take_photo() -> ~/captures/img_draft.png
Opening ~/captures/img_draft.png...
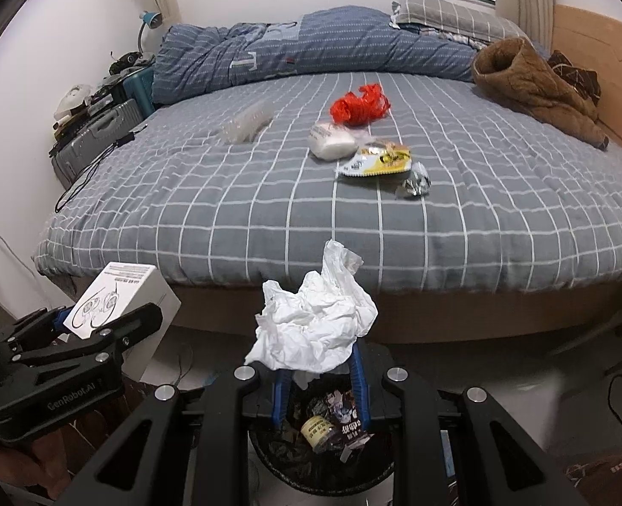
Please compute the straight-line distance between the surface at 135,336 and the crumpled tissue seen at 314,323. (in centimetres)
10.1 centimetres
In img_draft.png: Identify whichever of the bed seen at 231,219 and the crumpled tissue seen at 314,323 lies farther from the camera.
The bed
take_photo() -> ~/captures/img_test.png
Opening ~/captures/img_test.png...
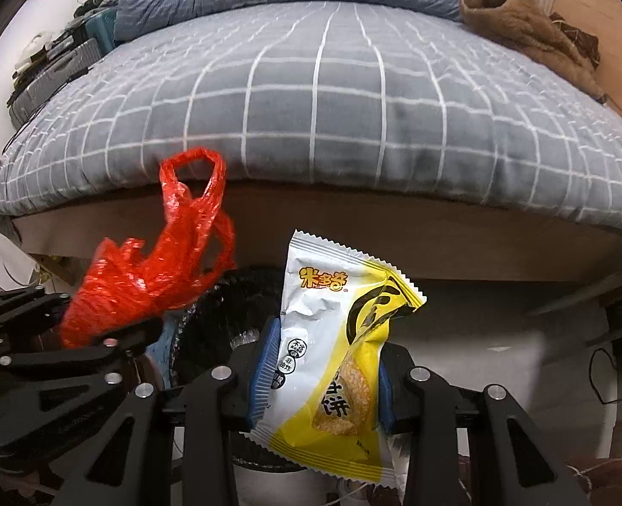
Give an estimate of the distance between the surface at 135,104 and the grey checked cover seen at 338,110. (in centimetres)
19.3 centimetres
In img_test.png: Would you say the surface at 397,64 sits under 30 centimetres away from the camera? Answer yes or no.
Yes
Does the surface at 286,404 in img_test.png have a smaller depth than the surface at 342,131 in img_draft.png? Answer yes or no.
Yes
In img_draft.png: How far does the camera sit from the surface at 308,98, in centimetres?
63.8 centimetres
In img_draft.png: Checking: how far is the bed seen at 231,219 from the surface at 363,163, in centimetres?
17.8 centimetres
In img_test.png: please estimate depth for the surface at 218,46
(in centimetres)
24.6 centimetres
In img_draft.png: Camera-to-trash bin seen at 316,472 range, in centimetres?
35.1 centimetres
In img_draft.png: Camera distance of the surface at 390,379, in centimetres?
7.0 centimetres
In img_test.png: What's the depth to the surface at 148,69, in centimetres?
23.6 centimetres
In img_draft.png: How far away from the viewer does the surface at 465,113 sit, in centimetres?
46.9 centimetres
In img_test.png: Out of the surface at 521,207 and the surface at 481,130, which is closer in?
The surface at 481,130
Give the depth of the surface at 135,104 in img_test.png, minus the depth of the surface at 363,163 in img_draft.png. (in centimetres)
-13.7 centimetres
